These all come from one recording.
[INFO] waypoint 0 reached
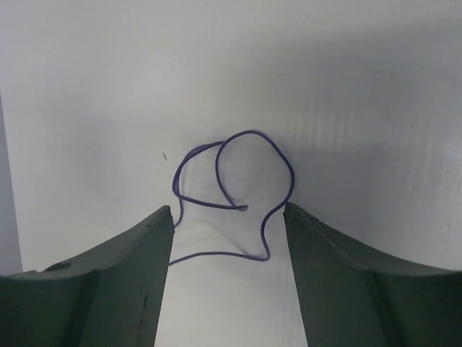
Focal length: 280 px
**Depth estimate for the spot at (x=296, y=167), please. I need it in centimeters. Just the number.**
15

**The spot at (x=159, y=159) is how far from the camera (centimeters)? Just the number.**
20

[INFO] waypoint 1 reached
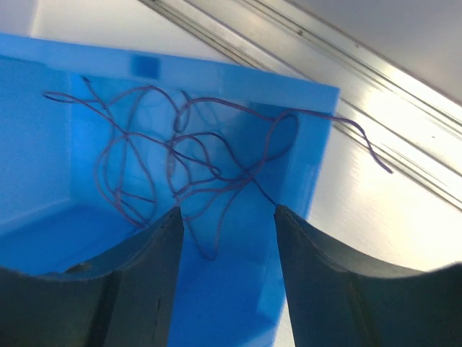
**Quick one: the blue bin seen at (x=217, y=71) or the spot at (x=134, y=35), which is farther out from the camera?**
spot at (x=134, y=35)

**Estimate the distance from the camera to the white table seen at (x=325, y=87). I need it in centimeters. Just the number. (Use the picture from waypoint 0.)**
13

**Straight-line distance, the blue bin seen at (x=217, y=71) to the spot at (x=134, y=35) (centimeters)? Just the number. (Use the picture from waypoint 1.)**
17

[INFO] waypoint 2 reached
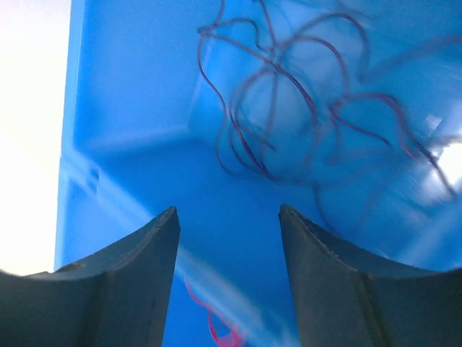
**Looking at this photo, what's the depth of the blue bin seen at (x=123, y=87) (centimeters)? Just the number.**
19

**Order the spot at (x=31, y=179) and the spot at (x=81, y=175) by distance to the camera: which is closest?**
spot at (x=81, y=175)

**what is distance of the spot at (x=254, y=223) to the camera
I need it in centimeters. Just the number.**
18

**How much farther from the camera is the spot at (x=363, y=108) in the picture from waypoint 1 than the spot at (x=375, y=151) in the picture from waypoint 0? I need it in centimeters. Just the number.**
6

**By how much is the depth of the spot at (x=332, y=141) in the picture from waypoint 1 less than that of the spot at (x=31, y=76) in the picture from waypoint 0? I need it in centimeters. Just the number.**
11

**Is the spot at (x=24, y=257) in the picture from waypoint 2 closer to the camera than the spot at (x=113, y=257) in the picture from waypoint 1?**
nope

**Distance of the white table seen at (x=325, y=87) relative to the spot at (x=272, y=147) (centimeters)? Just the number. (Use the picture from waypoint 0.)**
4

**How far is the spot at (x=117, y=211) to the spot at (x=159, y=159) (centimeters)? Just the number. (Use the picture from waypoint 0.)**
7

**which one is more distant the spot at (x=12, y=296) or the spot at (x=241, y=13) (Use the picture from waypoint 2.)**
spot at (x=241, y=13)

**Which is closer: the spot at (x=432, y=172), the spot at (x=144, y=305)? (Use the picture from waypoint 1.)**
spot at (x=144, y=305)

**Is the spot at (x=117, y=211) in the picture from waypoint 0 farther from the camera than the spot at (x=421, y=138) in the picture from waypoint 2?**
yep

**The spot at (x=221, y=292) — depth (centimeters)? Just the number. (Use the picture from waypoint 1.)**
19

